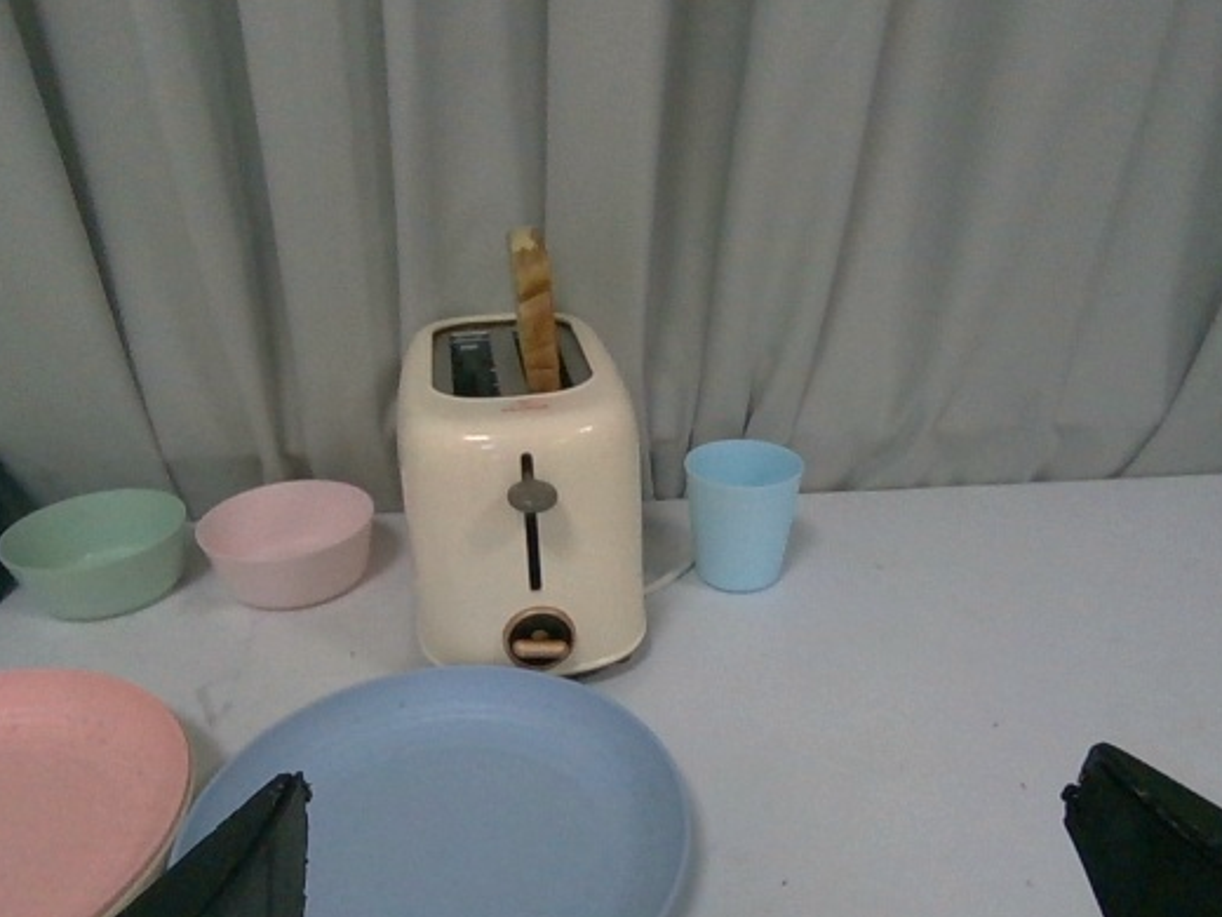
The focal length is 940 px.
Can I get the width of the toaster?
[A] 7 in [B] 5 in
B
